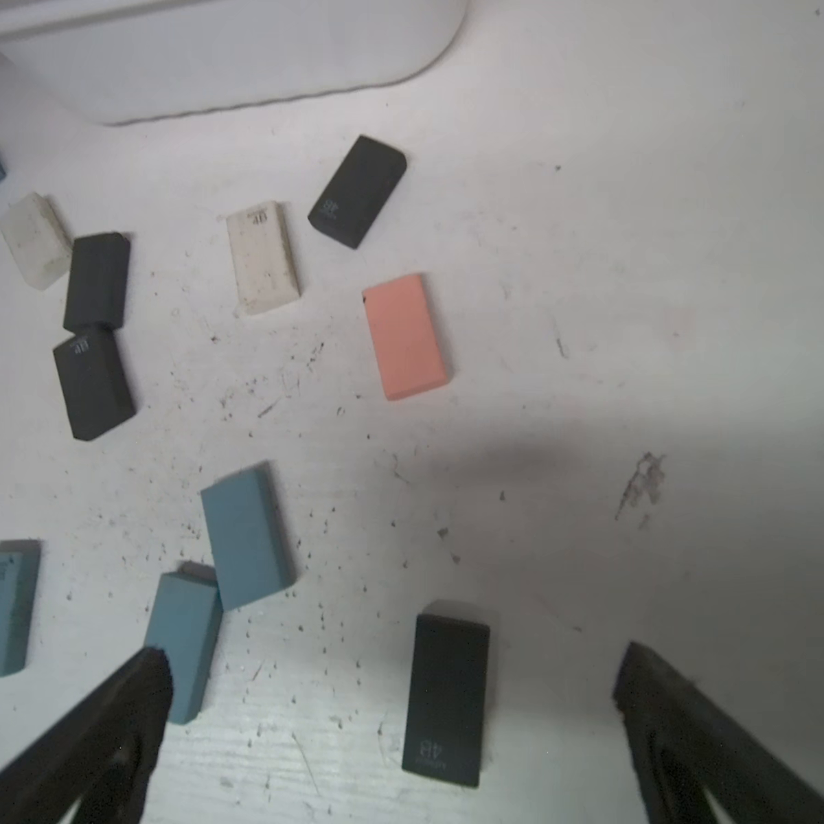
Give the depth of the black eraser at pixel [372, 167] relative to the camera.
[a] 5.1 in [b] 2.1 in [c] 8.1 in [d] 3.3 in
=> [c] 8.1 in
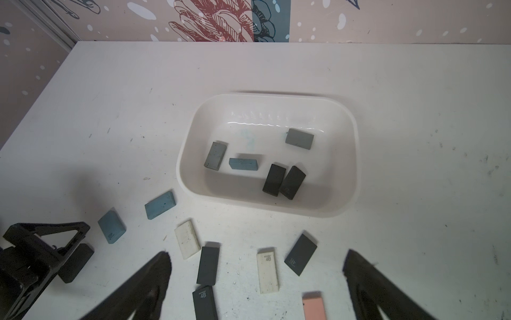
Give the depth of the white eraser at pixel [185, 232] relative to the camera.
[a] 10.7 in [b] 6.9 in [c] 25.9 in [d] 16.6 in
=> [a] 10.7 in
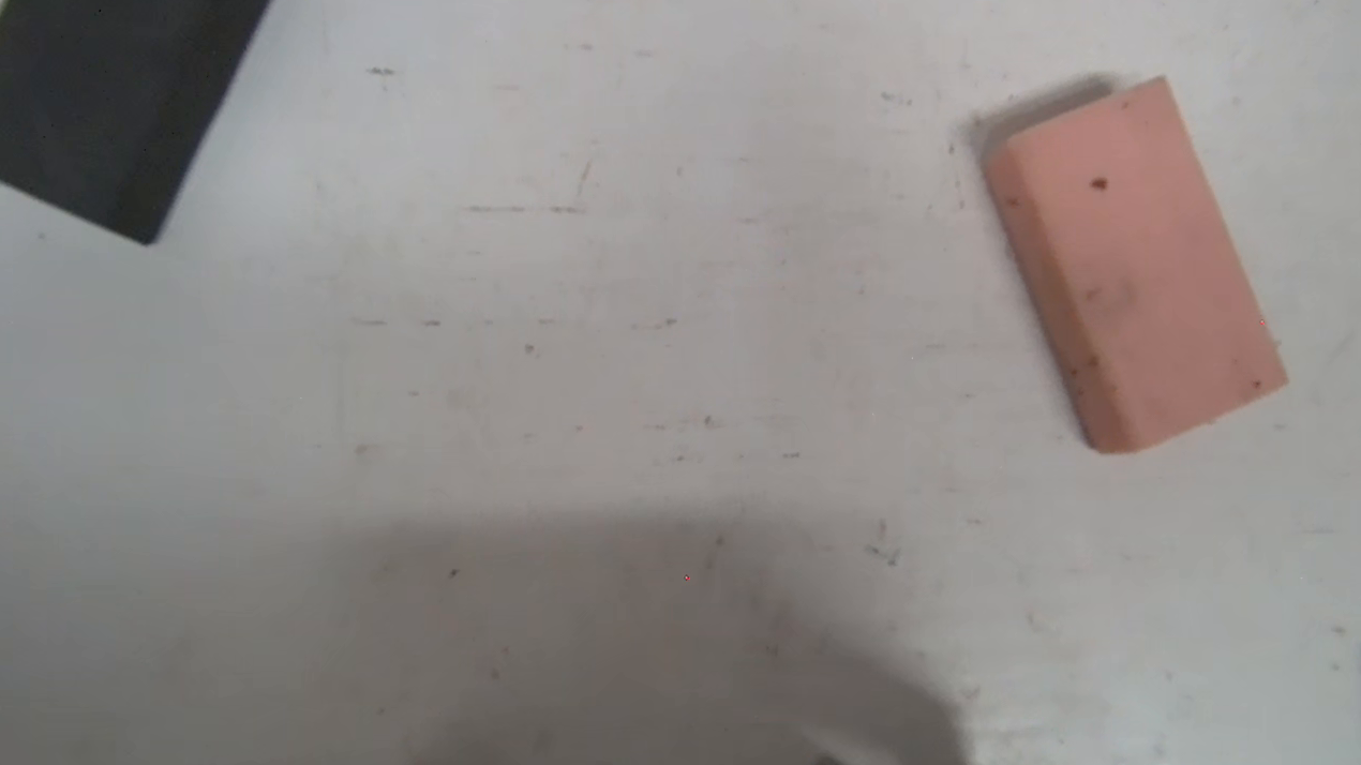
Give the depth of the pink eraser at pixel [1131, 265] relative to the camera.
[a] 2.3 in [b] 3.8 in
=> [b] 3.8 in
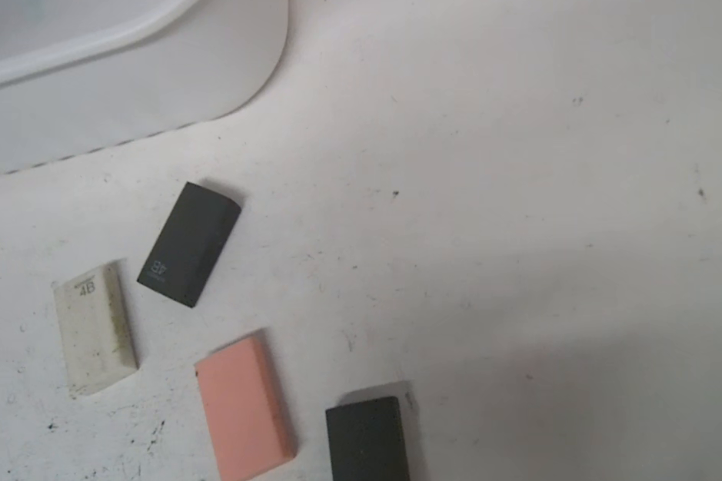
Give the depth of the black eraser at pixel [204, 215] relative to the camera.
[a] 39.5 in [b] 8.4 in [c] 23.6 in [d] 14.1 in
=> [b] 8.4 in
